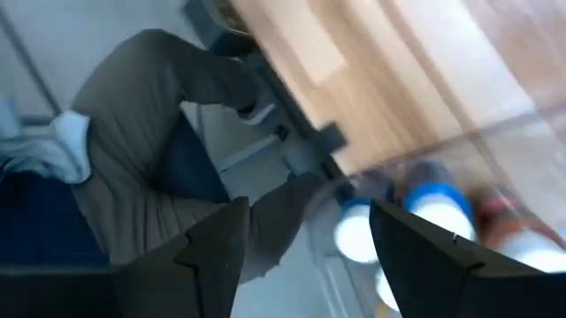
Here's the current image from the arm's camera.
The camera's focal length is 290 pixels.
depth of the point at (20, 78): 173.8 cm
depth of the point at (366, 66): 23.5 cm
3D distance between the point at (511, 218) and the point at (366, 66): 14.6 cm
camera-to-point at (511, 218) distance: 15.8 cm
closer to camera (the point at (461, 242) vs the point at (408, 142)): the point at (461, 242)
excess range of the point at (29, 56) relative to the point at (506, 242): 152.5 cm
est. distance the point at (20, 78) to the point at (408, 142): 231.9 cm
